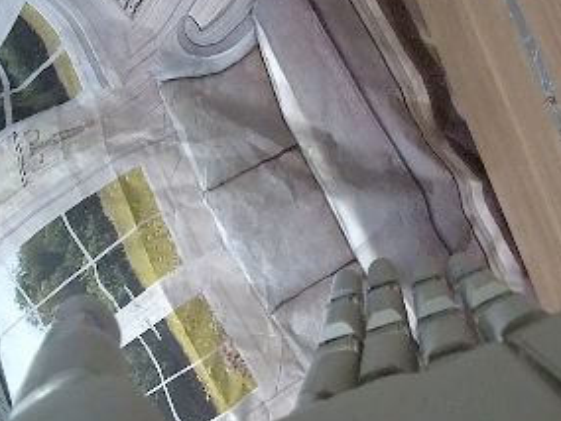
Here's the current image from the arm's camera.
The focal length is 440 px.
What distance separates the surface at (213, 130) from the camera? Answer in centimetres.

67.4 centimetres.

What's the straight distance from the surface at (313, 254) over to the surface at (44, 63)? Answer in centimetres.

54.6 centimetres.

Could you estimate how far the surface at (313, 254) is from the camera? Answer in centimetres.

62.1 centimetres.

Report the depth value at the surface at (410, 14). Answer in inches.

25.0 inches.

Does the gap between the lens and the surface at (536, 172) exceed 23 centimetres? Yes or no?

Yes.

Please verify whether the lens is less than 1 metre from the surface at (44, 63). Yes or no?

Yes.

